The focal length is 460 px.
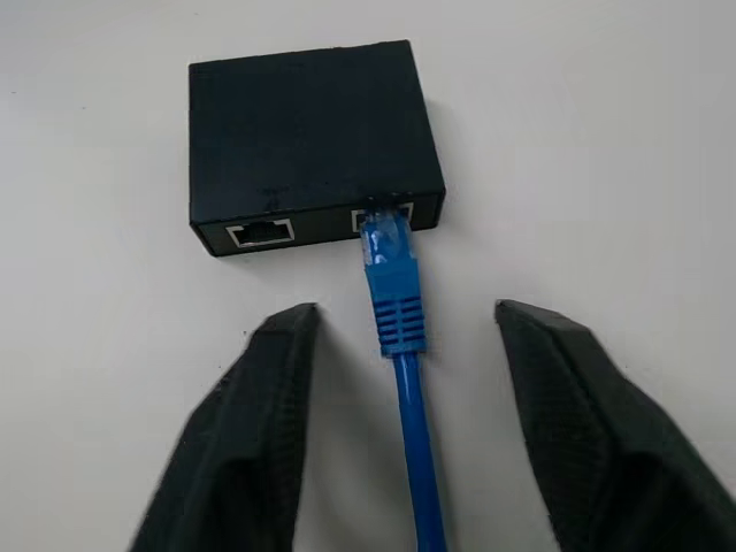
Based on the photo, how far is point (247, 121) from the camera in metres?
0.103

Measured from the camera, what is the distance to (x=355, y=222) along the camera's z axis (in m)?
0.105

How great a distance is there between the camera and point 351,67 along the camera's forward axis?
4.28 inches

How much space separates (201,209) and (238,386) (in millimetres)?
44

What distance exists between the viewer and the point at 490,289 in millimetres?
109

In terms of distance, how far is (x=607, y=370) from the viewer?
6.7 centimetres

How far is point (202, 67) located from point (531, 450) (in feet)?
0.362

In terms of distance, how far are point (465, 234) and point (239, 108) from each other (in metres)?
0.062

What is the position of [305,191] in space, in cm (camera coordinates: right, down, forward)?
(-1.2, -1.8, 9.7)

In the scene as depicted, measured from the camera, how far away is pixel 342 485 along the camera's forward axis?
0.093m

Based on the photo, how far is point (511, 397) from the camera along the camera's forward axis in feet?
0.330

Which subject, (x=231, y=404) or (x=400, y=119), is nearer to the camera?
(x=231, y=404)

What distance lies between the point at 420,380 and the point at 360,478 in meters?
0.024

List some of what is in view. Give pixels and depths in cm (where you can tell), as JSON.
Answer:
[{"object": "blue Ethernet cable", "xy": [404, 380]}, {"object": "small black box", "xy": [313, 139], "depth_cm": 10.2}]

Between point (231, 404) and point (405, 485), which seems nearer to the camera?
point (231, 404)

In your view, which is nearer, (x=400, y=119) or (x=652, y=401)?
(x=652, y=401)

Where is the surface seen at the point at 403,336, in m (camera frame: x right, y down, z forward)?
(0.009, 0.013, 0.097)

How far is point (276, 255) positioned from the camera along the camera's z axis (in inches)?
4.41
